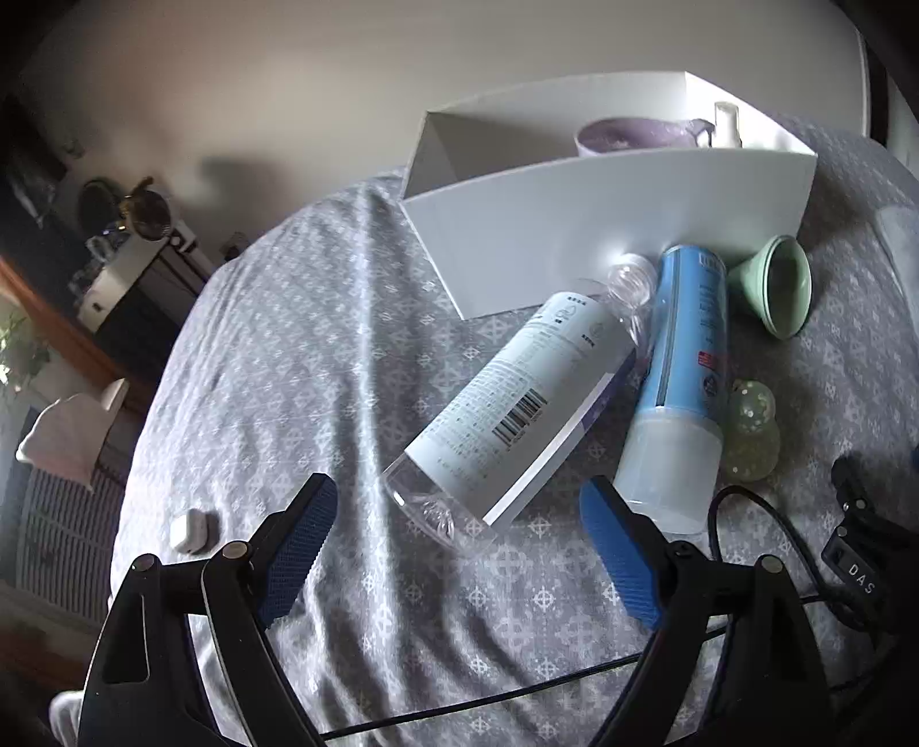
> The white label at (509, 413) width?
1.9 inches
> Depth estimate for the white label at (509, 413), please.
5.9 inches
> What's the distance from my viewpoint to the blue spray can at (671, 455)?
5.1 inches
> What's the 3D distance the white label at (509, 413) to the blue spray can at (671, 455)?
3.0 inches
